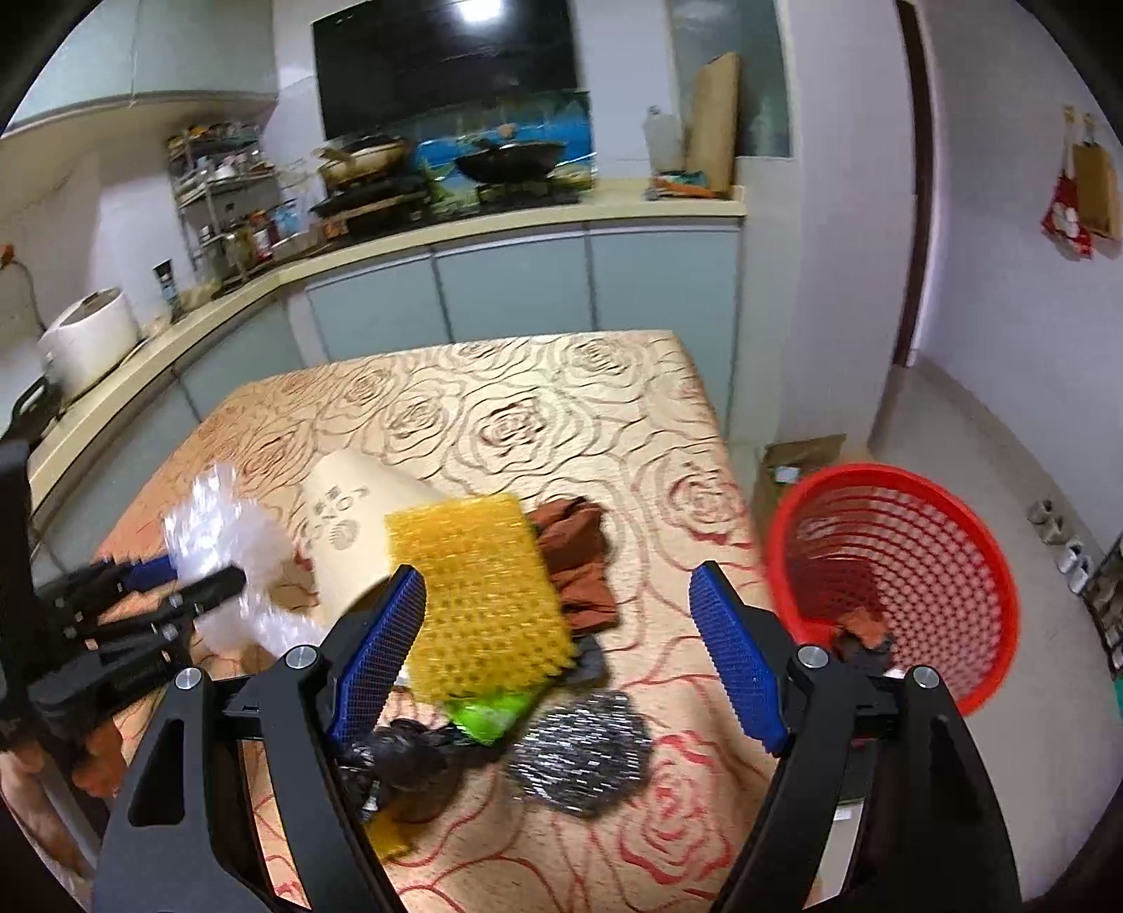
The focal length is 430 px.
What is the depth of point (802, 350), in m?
0.795
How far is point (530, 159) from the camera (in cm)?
92.8
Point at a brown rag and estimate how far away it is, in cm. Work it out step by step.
Pixel: (570, 540)
Endpoints: (560, 498), (606, 627)
Size in the image = √((606 - 560)² + (627 - 498)²) = 137 px
Physical size ≈ 6.8 cm
Distance = focal length · physical size / size in the image = 430 · 6.8 / 137 = 21.3 cm
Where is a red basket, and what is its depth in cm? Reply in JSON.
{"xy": [871, 537], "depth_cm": 29.2}
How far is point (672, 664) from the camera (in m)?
0.184
